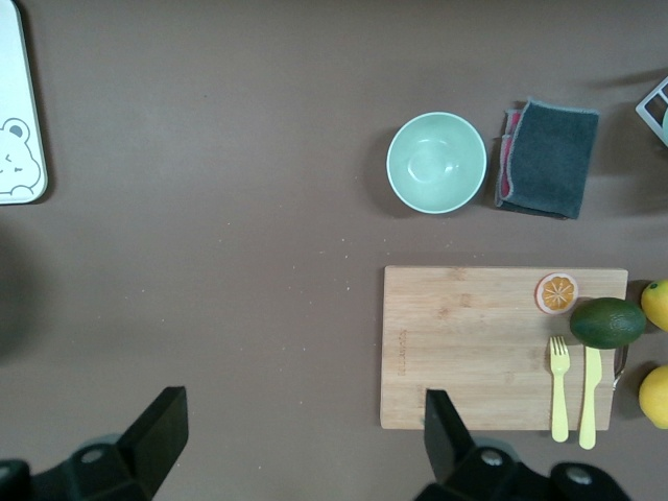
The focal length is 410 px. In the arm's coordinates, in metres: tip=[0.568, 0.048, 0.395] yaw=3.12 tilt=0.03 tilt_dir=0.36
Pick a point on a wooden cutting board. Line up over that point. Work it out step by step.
Wooden cutting board: at (467, 333)
Where the gripper would land: (333, 259)
Offset right in the picture ≈ 0.183 m
Offset up in the picture ≈ -0.104 m
Picture right, in the arm's axes = (cos(yaw), sin(yaw)) = (cos(3.12), sin(3.12)) = (-1.000, 0.022)
Picture up, in the arm's axes = (-sin(yaw), cos(yaw)) = (-0.022, -1.000)
Move = offset right × picture right + offset up × picture up = 0.183 × (-1.000, 0.022) + (-0.104) × (-0.022, -1.000) = (-0.181, 0.108) m
Target = tip + move = (0.568, 0.048) + (-0.181, 0.108) = (0.387, 0.156) m
Length of the move = √((-0.181)² + 0.108²) = 0.211 m
Already lined up (within 0.02 m)? 0.211 ≥ 0.02, so no
